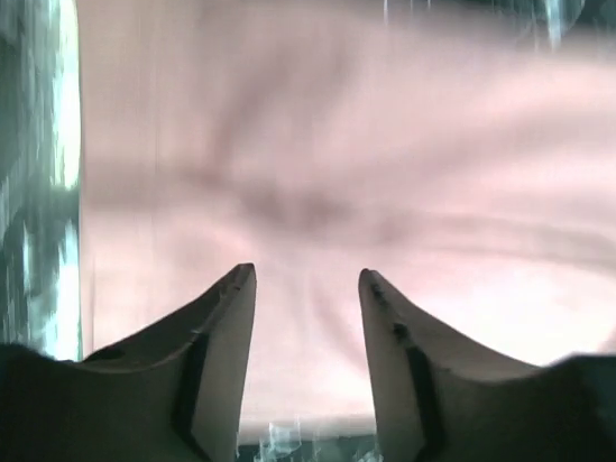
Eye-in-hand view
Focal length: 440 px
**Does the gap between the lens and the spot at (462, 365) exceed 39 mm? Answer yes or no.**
Yes.

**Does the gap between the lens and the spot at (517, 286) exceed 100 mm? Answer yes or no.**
Yes.

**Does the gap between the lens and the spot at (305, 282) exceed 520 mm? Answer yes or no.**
No.

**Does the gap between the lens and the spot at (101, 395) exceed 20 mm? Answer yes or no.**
Yes.

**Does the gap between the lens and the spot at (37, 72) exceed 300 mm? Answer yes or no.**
No.

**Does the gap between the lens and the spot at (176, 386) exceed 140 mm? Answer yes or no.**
No.

